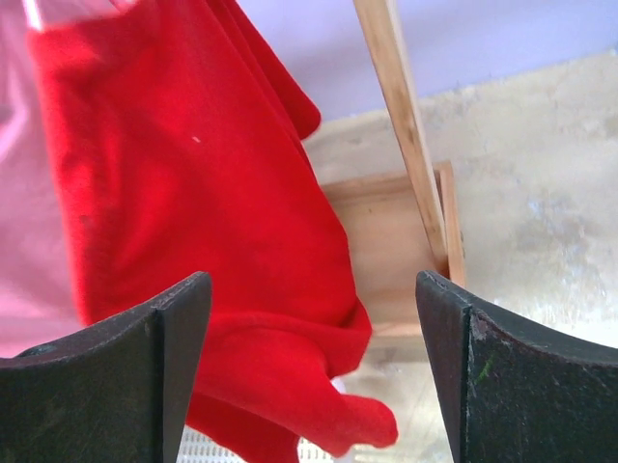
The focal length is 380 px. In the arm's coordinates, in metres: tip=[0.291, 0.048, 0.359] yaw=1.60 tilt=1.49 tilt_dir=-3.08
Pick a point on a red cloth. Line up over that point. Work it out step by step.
Red cloth: pixel (194, 173)
Going straight down, the gripper lands at: (438, 411)
Offset right in the picture ≈ -0.087 m
Offset up in the picture ≈ 0.098 m
Picture right, in the arm's axes = (cos(yaw), sin(yaw)) = (cos(1.60), sin(1.60)) = (-0.029, 1.000)
Picture up, in the arm's axes = (-sin(yaw), cos(yaw)) = (-1.000, -0.029)
Move = offset right × picture right + offset up × picture up = -0.087 × (-0.029, 1.000) + 0.098 × (-1.000, -0.029) = (-0.095, -0.090) m
Target = tip + move = (0.291, 0.048) + (-0.095, -0.090) = (0.196, -0.042) m
Length of the move = √((-0.095)² + (-0.090)²) = 0.131 m
Lined up to begin with (within 0.02 m)? 0.131 ≥ 0.02, so no
